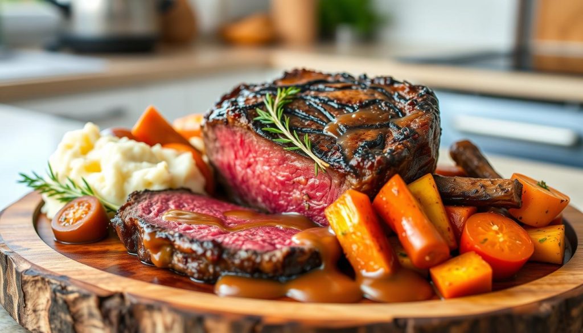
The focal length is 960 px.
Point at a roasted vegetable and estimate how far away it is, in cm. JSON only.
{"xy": [411, 224], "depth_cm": 50.1}
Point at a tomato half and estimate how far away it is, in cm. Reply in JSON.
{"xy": [497, 242], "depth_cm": 51.3}
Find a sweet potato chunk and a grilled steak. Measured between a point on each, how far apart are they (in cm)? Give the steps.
Sweet potato chunk: at (434, 207), depth ~ 52.4 cm
Grilled steak: at (335, 133), depth ~ 55.7 cm
Gap across the image ~ 6.7 cm
Depth gap = 55.7 - 52.4 = 3.3 cm
Distance = sqrt(gap across the image**2 + depth gap**2) = sqrt(6.7**2 + 3.3**2) = 7.5 cm
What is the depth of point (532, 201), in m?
0.546
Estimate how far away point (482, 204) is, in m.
0.536
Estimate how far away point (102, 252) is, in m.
0.544
